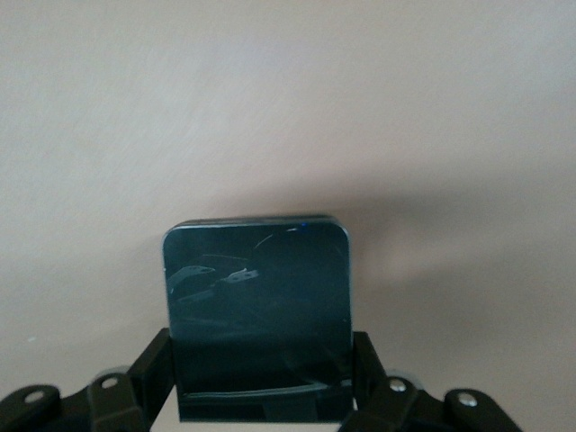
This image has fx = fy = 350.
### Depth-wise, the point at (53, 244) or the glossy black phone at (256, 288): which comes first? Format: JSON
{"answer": "glossy black phone at (256, 288)"}

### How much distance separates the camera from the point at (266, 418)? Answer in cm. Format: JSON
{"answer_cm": 13.9}

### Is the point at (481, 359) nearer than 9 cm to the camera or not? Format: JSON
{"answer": false}

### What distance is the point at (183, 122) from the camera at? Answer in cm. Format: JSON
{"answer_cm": 17.1}

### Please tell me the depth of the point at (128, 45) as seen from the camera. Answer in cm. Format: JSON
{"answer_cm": 16.6}

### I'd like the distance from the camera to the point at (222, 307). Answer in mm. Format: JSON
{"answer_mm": 138}

